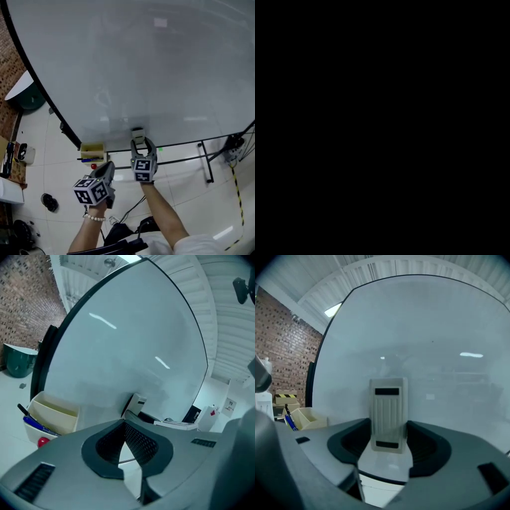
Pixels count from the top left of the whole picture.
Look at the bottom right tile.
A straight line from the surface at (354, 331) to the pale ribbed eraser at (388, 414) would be twenty-two centimetres long.
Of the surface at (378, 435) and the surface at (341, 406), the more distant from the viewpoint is the surface at (341, 406).
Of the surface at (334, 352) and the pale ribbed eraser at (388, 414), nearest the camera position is the pale ribbed eraser at (388, 414).
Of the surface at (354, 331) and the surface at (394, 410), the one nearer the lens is the surface at (394, 410).
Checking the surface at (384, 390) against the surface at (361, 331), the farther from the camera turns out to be the surface at (361, 331).
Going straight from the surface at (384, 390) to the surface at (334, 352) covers twenty-one centimetres.
